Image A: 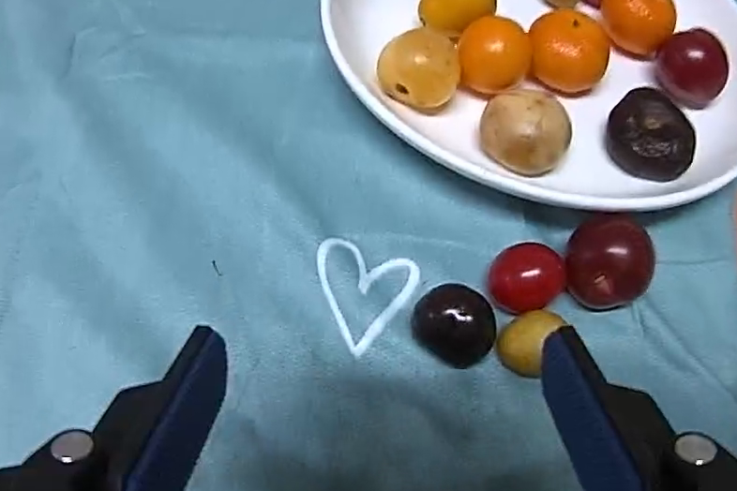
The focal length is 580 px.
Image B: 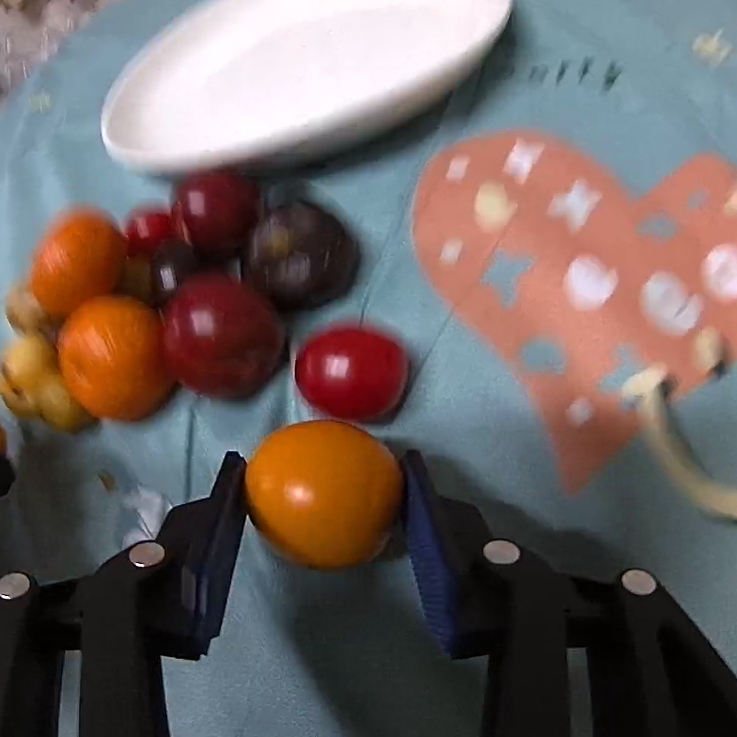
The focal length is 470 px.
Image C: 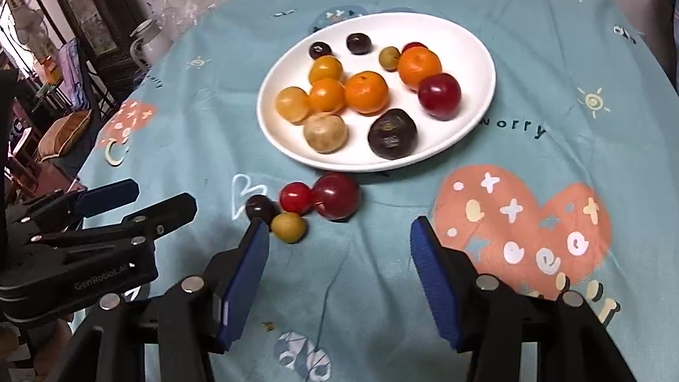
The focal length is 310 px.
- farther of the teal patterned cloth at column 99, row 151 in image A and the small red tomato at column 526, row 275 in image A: the teal patterned cloth
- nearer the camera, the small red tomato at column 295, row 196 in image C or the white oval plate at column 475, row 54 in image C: the small red tomato
